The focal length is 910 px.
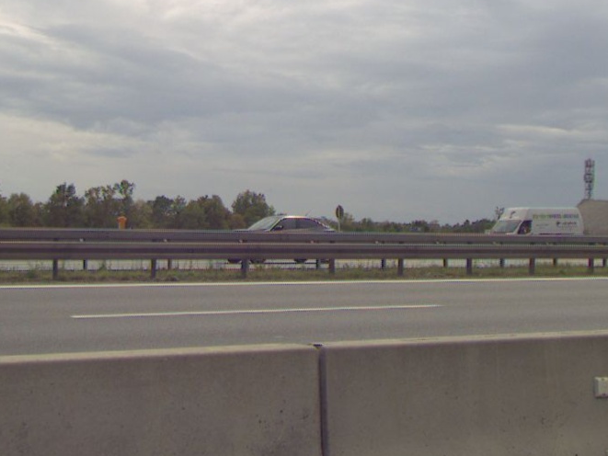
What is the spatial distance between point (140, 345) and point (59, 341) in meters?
0.87

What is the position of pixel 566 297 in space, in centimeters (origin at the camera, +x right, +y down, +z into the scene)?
(427, 109, 1567)

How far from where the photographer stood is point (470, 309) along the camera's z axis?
13.3 meters

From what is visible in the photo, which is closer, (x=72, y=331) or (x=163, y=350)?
(x=163, y=350)

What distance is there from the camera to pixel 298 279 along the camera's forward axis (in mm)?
16834

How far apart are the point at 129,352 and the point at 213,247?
9.35 meters

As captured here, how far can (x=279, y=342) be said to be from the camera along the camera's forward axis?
9.55 meters

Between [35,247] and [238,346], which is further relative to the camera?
[35,247]

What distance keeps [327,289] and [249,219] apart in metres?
5.85

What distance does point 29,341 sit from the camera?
9006mm

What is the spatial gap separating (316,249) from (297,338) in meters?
9.18

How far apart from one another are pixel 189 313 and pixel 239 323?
2.93ft

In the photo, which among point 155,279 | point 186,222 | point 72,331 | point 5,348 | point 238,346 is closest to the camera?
point 5,348

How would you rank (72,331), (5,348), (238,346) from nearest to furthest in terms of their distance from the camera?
(5,348)
(238,346)
(72,331)

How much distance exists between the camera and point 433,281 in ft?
58.3

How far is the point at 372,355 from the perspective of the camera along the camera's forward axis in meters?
9.23

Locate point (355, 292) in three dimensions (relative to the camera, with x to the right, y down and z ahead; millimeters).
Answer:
(809, 1010, 15135)

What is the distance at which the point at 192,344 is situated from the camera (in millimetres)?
9193

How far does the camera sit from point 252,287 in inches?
595

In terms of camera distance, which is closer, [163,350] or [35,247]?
[163,350]

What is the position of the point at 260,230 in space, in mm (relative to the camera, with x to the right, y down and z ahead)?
(-940, 36, 18765)

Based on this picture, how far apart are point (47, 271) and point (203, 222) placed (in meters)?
4.82

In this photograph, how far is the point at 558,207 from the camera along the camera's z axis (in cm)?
5372
